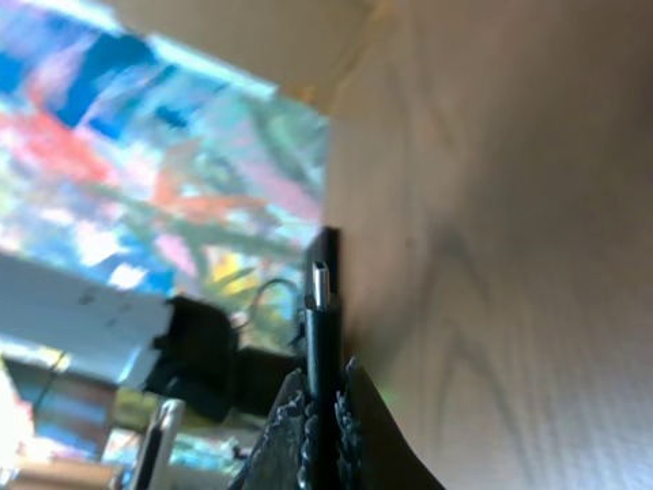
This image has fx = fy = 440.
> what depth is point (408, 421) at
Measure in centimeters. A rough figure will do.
approximately 30 centimeters
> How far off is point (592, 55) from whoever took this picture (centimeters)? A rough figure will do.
approximately 25 centimeters
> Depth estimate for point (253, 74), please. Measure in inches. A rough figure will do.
approximately 31 inches
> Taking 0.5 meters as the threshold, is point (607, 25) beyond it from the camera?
no
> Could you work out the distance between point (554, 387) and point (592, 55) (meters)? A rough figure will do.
approximately 0.19 meters
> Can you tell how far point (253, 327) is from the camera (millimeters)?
approximately 1447 millimeters
